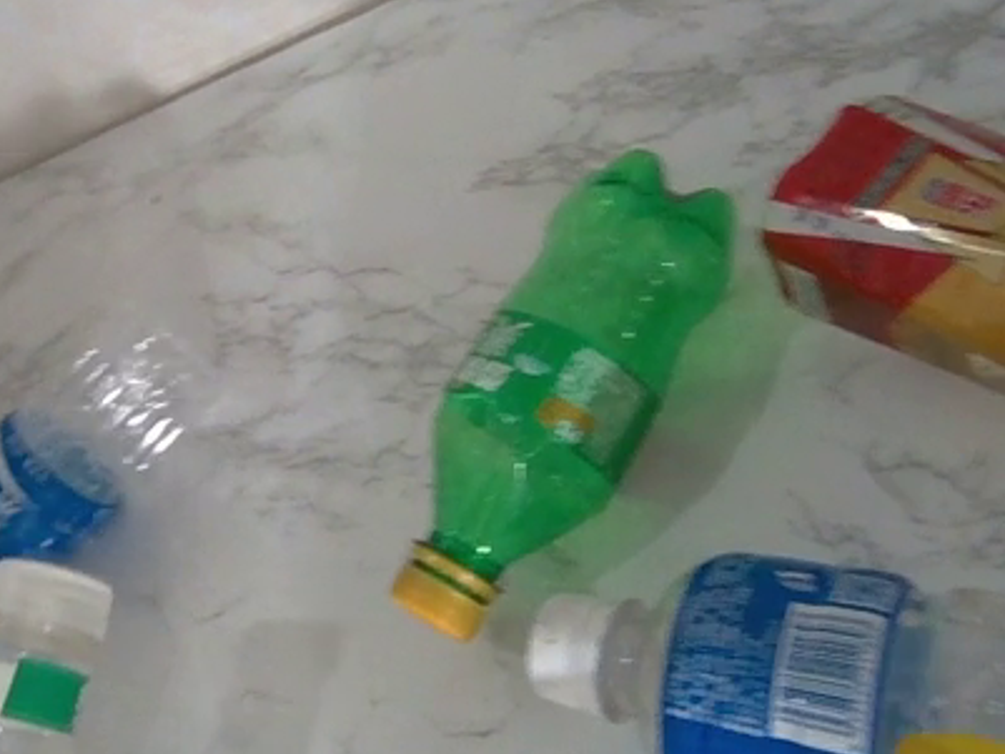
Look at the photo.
**Question:** Which appears later when sweeping across the photo from right to left, the white-capped bottle seen at column 775, row 680 or the green bottle seen at column 547, row 412?
**Answer:** The green bottle.

**Question:** Which way do you tap the green bottle seen at column 547, row 412, right or left in this view, to close the gap between it and the white-capped bottle seen at column 775, row 680?
**Answer:** Right.

